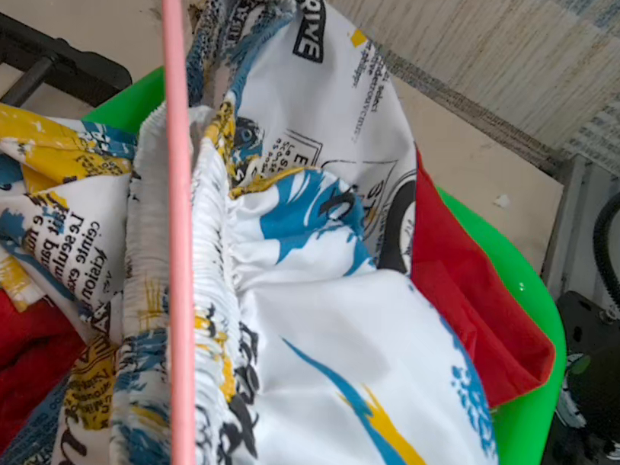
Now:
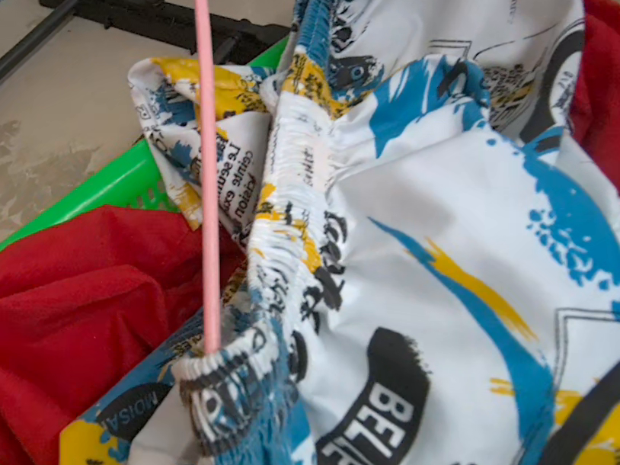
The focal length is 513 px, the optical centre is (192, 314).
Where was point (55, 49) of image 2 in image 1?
out of view
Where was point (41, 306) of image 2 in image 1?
out of view
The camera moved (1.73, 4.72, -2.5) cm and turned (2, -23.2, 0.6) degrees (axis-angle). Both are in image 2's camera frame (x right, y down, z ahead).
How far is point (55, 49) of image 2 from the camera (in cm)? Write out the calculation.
In image 1: out of view, so can't triangulate
Estimated depth ≈ 43.9 cm
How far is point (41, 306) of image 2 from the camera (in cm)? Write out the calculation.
In image 1: out of view, so can't triangulate
Estimated depth ≈ 21.5 cm
